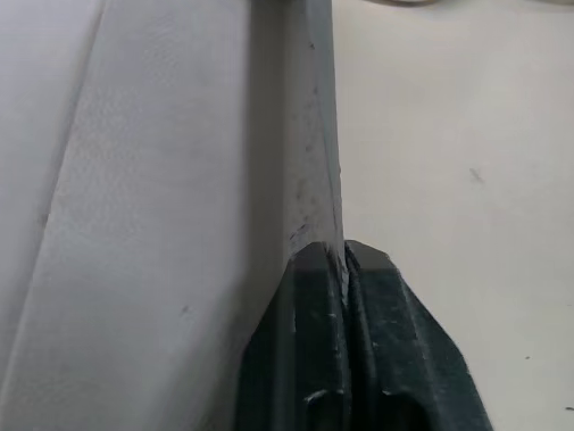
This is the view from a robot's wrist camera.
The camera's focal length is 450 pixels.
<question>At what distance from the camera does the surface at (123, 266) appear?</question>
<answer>In camera coordinates, the surface at (123, 266) has a depth of 9.4 cm.</answer>
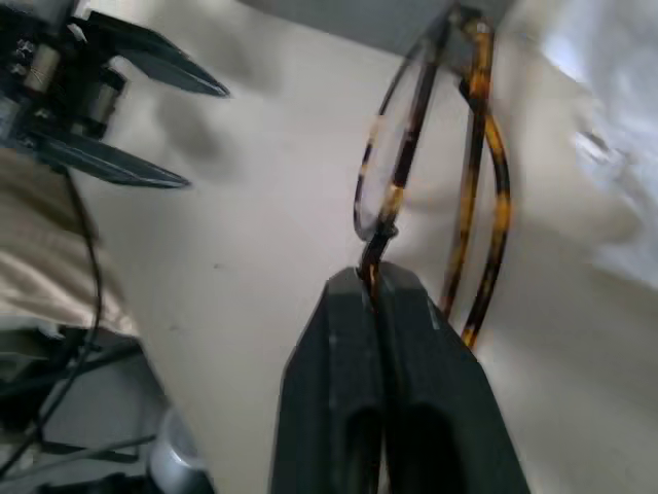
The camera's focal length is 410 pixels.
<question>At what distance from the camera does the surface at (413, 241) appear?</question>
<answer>In camera coordinates, the surface at (413, 241) has a depth of 12.0 cm.</answer>
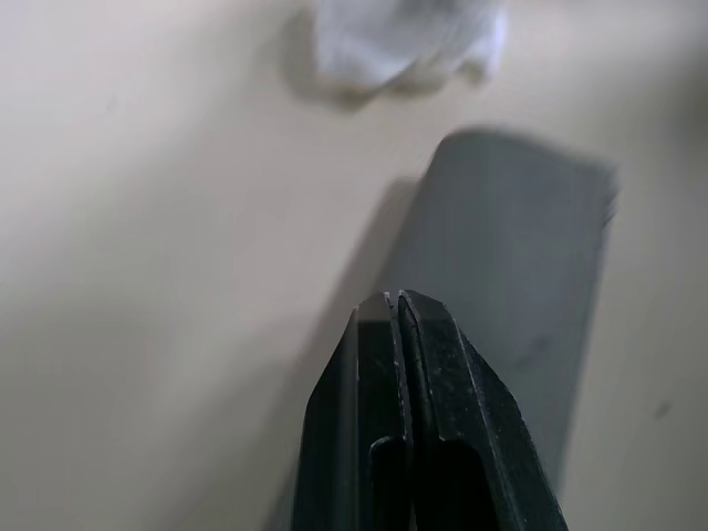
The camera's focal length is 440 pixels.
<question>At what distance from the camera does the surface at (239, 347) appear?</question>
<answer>In camera coordinates, the surface at (239, 347) has a depth of 12.9 cm.</answer>
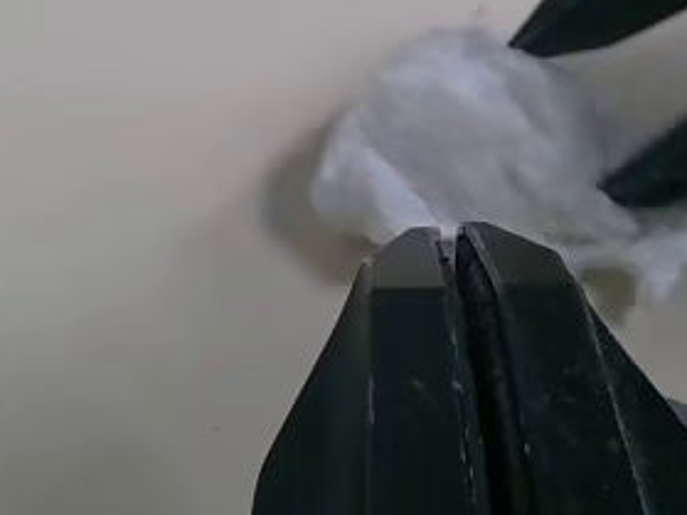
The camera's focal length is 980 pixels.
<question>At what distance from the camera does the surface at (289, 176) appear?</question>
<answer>In camera coordinates, the surface at (289, 176) has a depth of 23.3 cm.</answer>
